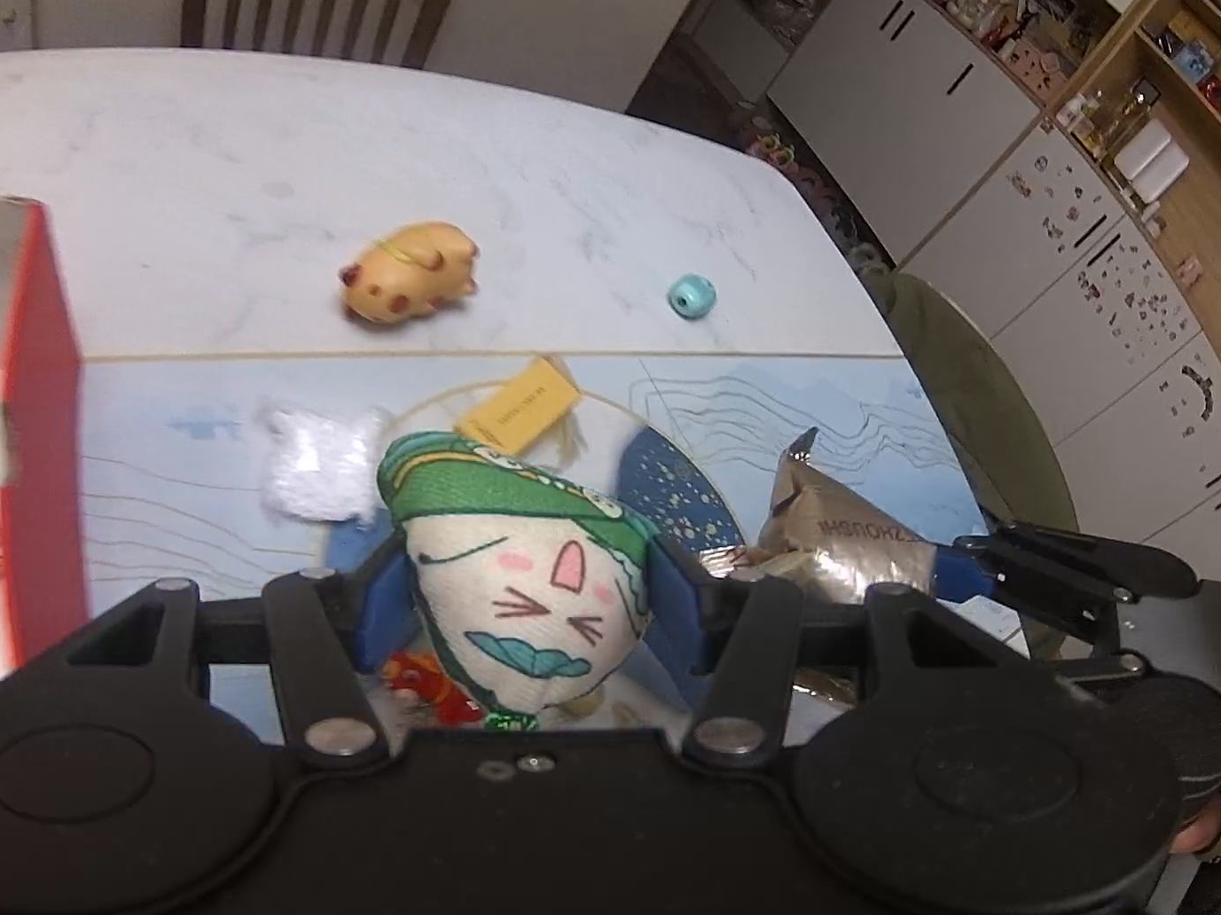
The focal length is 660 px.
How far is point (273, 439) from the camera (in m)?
0.30
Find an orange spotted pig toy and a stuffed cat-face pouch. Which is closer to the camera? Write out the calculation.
Orange spotted pig toy: at (410, 276), depth: about 33.5 cm
Stuffed cat-face pouch: at (529, 568), depth: about 12.9 cm
Depths: 12.9 < 33.5
Closer to the camera: stuffed cat-face pouch
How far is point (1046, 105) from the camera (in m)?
1.46
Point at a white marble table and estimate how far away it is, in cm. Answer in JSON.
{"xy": [196, 160], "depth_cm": 37.0}
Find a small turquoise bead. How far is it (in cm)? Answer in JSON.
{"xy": [691, 297], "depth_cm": 45.4}
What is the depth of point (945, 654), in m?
0.07
